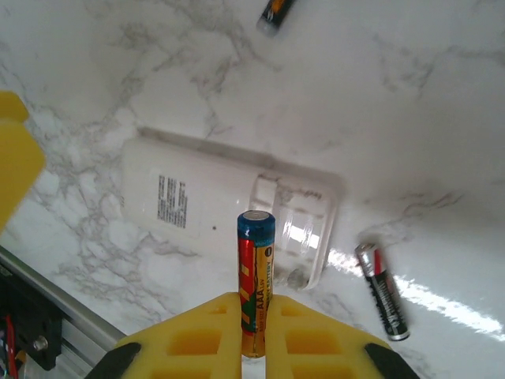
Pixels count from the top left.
hey, quick one: if someone slid the remote over to the AAA battery located at (256,276), would it be getting closer to the camera or farther from it?
closer

To put the remote where the red-and-black battery located at (381,290) is, should it go right or left in the photo?
right

quick one: does the red-and-black battery located at (381,290) move right or left to get to the AAA battery located at (256,276)?
left

